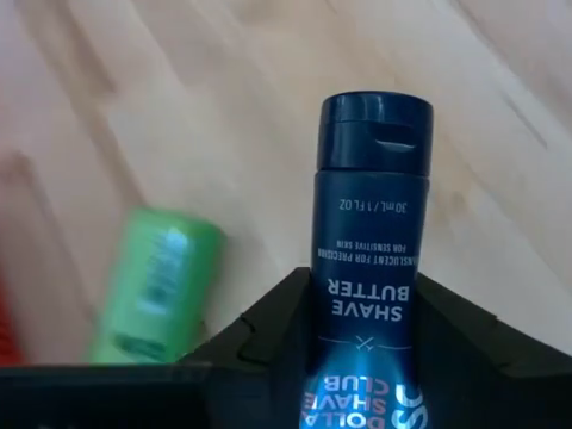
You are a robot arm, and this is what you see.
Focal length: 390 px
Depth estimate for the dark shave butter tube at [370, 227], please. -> Close to 0.085m.
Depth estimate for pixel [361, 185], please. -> Close to 0.085m.
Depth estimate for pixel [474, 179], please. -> Close to 0.161m.
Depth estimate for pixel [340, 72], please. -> Close to 0.186m.
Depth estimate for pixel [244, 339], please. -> Close to 0.067m.
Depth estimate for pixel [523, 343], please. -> Close to 0.062m.
